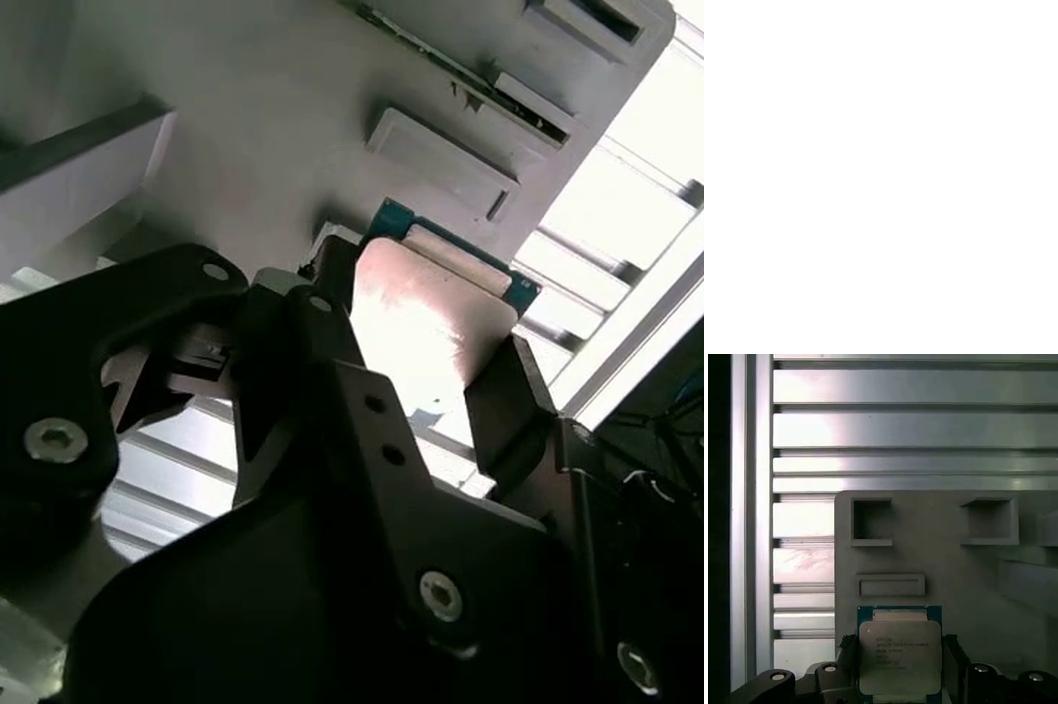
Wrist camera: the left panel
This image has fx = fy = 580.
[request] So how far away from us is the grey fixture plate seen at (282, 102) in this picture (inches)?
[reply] In this image, the depth of the grey fixture plate seen at (282, 102) is roughly 8.4 inches.
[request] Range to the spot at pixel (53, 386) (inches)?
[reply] The depth of the spot at pixel (53, 386) is 2.9 inches.
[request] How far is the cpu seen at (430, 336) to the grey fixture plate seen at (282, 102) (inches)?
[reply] The Euclidean distance from the cpu seen at (430, 336) to the grey fixture plate seen at (282, 102) measures 4.6 inches.
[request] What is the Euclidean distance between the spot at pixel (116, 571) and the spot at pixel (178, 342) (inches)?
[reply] The distance from the spot at pixel (116, 571) to the spot at pixel (178, 342) is 1.8 inches.
